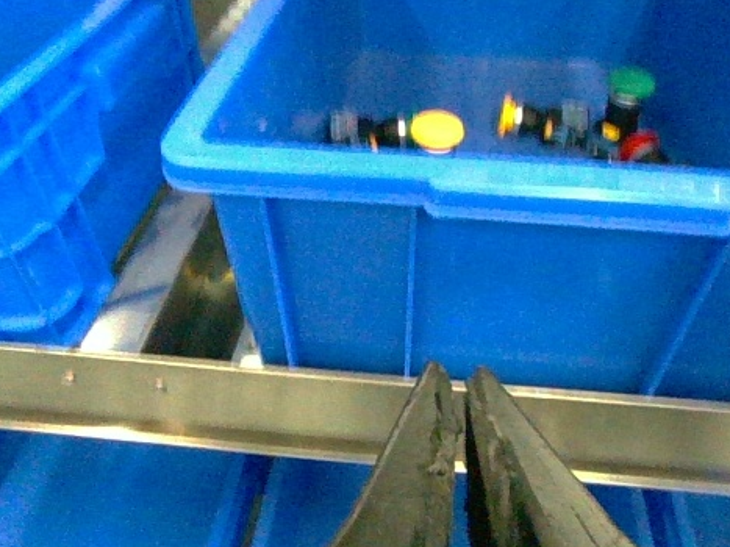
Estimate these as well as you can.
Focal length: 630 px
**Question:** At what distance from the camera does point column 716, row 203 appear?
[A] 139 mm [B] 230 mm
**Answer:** [B] 230 mm

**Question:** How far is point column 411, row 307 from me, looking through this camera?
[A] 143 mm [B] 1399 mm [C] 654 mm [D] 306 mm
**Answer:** [D] 306 mm

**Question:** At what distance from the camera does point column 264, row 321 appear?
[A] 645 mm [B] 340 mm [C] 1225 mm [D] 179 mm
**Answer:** [B] 340 mm

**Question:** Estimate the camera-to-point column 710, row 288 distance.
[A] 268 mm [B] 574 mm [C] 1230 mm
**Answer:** [A] 268 mm

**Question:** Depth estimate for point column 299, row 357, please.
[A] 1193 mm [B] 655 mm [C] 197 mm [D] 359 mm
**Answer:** [D] 359 mm

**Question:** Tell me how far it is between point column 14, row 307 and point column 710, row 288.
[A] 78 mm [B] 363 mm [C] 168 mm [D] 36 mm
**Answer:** [B] 363 mm

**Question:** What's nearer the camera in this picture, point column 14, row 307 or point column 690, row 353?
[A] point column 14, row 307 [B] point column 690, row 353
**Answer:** [B] point column 690, row 353

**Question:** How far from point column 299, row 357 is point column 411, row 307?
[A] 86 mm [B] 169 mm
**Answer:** [A] 86 mm

